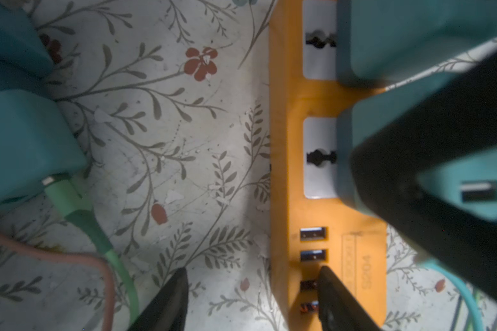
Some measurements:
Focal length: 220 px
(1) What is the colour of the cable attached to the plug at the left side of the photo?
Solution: Green
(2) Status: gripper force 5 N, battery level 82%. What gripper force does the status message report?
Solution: The reported gripper force is 5 N.
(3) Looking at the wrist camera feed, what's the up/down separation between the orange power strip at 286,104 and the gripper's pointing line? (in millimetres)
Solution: up: 65 millimetres
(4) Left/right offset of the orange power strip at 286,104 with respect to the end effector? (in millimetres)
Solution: right: 15 millimetres
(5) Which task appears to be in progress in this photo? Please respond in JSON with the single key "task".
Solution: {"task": "handling plugs at a power strip"}
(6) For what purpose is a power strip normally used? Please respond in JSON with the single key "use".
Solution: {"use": "supplying electrical power to several devices from one source"}
